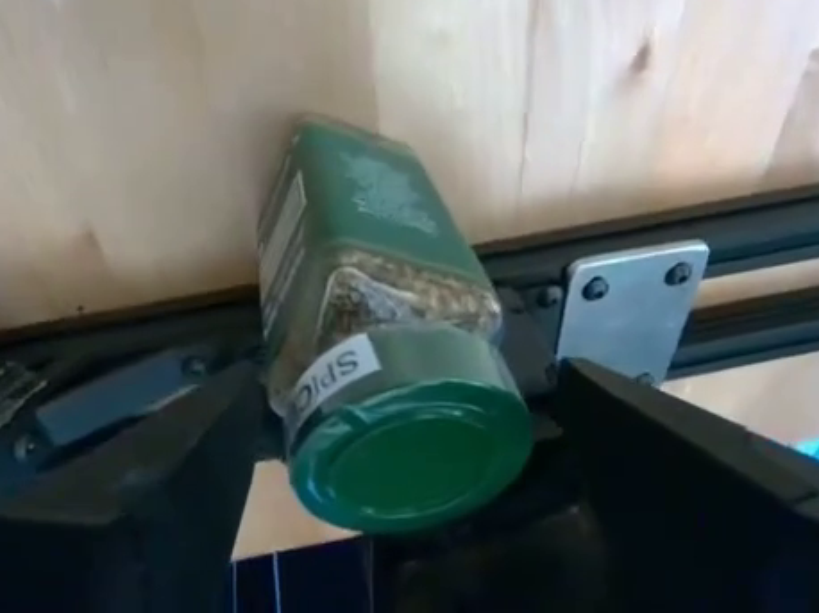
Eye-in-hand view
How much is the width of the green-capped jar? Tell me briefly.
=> The real-world width of the green-capped jar is close to 1.9 in.
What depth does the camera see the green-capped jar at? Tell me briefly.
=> In camera coordinates, the green-capped jar has a depth of 4.1 in.
